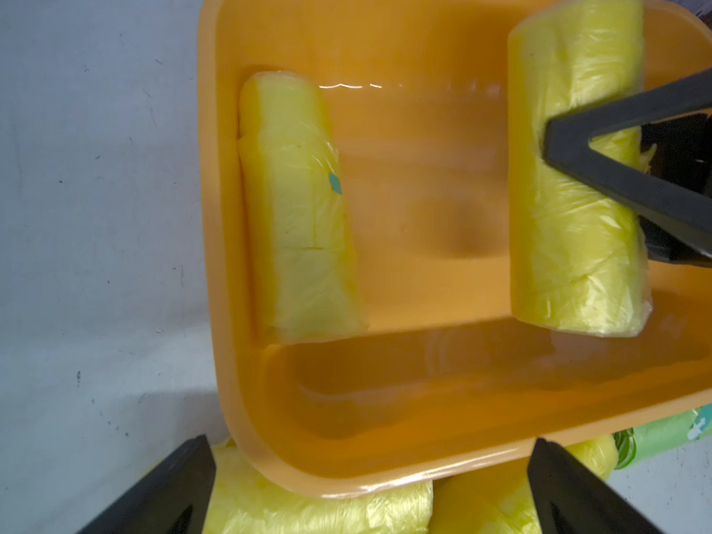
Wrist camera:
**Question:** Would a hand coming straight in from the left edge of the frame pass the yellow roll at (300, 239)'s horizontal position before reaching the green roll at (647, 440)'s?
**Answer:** Yes.

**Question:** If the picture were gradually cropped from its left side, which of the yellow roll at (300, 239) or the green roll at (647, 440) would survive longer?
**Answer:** The green roll.

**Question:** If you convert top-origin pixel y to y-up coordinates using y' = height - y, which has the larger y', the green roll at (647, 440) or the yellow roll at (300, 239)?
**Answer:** The yellow roll.

